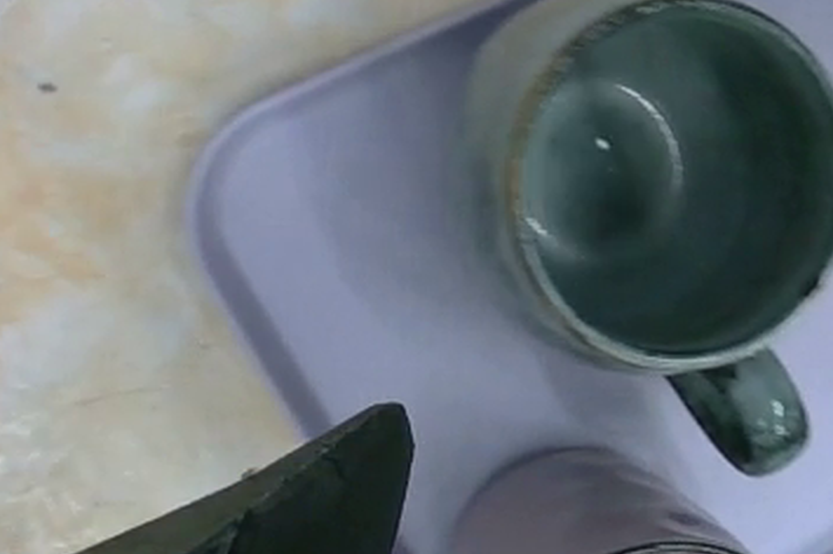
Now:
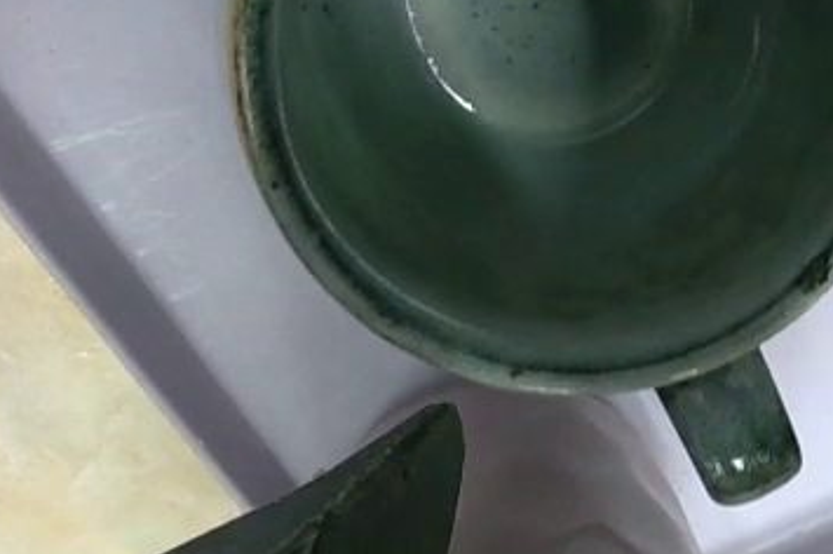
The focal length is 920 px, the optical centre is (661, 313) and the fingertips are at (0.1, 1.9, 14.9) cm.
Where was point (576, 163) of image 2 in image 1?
[620, 283]
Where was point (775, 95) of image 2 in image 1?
[752, 216]
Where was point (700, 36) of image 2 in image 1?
[693, 194]
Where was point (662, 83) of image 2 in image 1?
[672, 227]
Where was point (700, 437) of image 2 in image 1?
[741, 404]
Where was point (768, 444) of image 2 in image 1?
[790, 415]
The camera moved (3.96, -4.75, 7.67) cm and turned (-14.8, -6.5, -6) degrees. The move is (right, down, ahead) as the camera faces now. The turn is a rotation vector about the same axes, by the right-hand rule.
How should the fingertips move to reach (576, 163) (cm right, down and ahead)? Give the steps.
Match in image 1: (620, 283)
Lens distortion: small
Corrected for the turn = (620, 283) rotated by (14.8, 6.5, 6) degrees = (742, 39)
Shift in x = 742 - 576 = 166 px
Pixels from centre = 742 - 661 = 81 px
Depth = (focal length × move right - pixels from centre × move ahead) / shift = (920 × 3.96 - 81 × 7.67) / 166 = (3643.2 - 621.27) / 166 = 3021.93 / 166 = 18.2 cm
Right of the camera = (x - centre x) × depth / focal length = (576 - 661) × 18.2 / 920 = -1.7 cm
Down from the camera = (y - centre y) × depth / focal length = (163 - 313) × 18.2 / 920 = -3.0 cm
From the fingertips = (right, down, depth) - fingertips = (-1.7, -3.0, 18.2) - (0.1, 1.9, 14.9) = (-1.8, -4.9, 3.3) cm
Is that point where the fingertips would close? no
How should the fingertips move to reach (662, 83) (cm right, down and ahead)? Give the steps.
Match in image 1: (672, 227)
Lens distortion: small
Corrected for the turn = (672, 227) rotated by (14.8, 6.5, 6) degrees = (804, -19)
Shift in x = 804 - 662 = 142 px
Pixels from centre = 804 - 661 = 143 px
Depth = (focal length × move right - pixels from centre × move ahead) / shift = (920 × 3.96 - 143 × 7.67) / 142 = (3643.2 - 1096.81) / 142 = 2546.39 / 142 = 17.9 cm
Right of the camera = (x - centre x) × depth / focal length = (662 - 661) × 17.9 / 920 = 0.0 cm
Down from the camera = (y - centre y) × depth / focal length = (83 - 313) × 17.9 / 920 = -4.5 cm
From the fingertips = (right, down, depth) - fingertips = (0.0, -4.5, 17.9) - (0.1, 1.9, 14.9) = (-0.1, -6.4, 3.0) cm
Is that point where the fingertips would close? no
